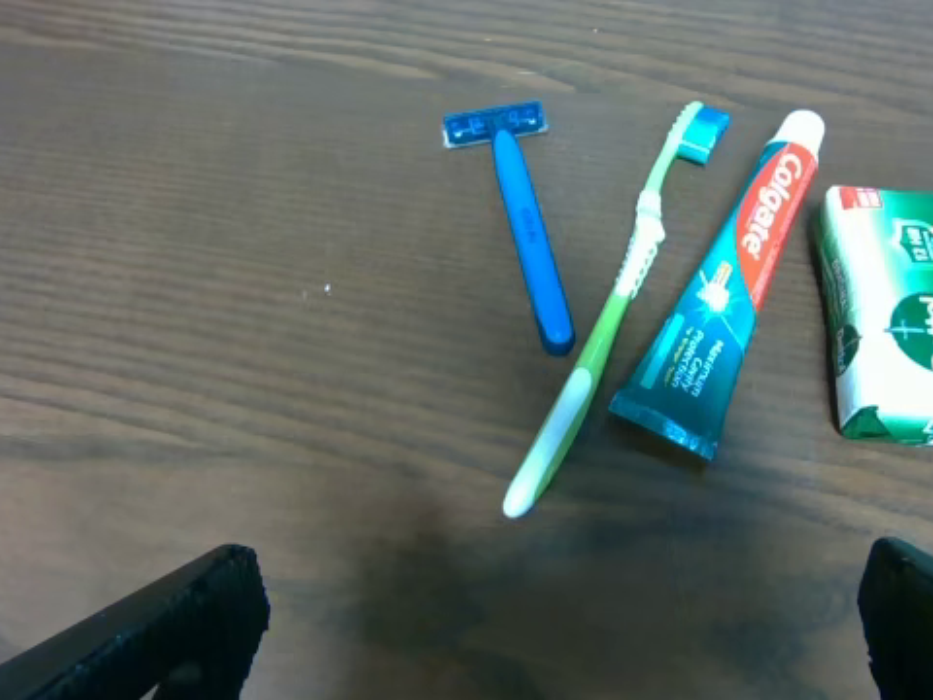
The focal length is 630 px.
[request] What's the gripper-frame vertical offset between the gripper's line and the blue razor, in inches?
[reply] 1.7 inches up
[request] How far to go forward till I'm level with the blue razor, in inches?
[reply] roughly 7.8 inches
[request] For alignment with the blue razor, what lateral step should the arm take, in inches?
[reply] 0.8 inches to the left
